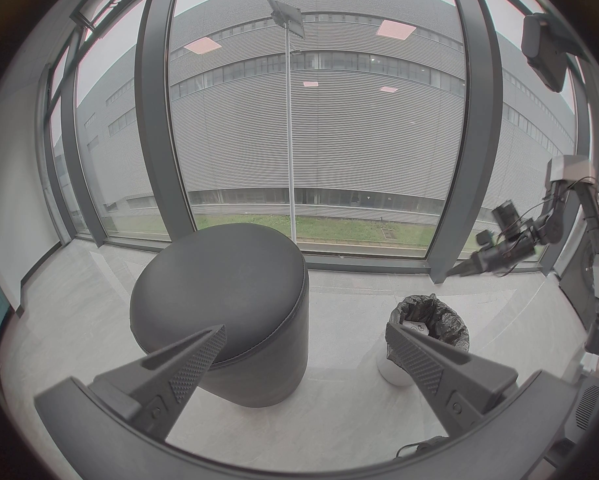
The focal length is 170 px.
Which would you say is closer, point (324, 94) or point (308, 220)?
point (324, 94)

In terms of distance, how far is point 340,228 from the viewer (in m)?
0.848

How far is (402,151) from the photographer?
61.0 cm

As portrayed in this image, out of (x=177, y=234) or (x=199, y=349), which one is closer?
(x=199, y=349)

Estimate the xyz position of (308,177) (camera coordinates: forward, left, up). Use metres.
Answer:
(0.738, -0.038, 0.278)

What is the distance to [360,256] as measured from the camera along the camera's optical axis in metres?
0.904

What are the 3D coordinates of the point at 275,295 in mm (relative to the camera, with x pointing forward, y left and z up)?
(210, 30, -71)

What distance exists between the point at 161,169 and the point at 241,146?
43.3 cm

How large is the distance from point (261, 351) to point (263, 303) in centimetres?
5.6

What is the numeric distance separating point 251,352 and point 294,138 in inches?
29.07

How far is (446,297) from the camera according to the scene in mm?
662

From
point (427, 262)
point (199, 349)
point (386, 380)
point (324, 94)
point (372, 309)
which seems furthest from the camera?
point (427, 262)

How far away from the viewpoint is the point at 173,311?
0.578 ft

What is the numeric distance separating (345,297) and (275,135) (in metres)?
0.776

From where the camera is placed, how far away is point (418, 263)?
2.708ft

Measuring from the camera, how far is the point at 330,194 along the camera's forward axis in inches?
30.06

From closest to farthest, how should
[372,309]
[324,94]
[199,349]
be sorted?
1. [199,349]
2. [324,94]
3. [372,309]

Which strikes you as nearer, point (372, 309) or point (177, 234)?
point (372, 309)

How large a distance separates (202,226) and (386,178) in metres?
1.039

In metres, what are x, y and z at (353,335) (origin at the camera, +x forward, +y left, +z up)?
(0.578, -0.204, -0.362)

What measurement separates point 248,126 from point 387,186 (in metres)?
0.674

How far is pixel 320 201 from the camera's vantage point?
2.588 feet

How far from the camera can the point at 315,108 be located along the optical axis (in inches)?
22.70
